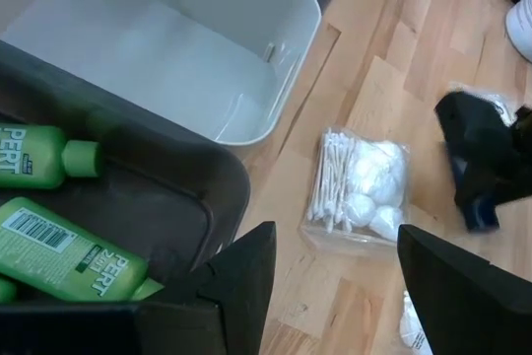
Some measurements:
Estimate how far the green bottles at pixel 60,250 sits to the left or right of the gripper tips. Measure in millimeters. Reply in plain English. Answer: Centering the tool tip on the green bottles at pixel 60,250 calls for a sideways translation of 141 mm left.
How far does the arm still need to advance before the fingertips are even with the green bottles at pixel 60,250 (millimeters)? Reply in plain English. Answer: Projected onto the approach axis, the distance from the fingertips to the green bottles at pixel 60,250 comes to 46 mm.
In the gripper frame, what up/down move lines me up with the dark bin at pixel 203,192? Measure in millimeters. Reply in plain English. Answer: The up/down offset of the dark bin at pixel 203,192 from the tool axis, in the tool frame, is 28 mm down.
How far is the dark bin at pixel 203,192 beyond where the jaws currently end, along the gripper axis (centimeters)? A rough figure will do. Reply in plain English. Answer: Projected onto the approach axis, the distance from the fingertips to the dark bin at pixel 203,192 comes to 11 cm.
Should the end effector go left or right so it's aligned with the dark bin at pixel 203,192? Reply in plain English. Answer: To grasp the dark bin at pixel 203,192, the jaws have to slide left.
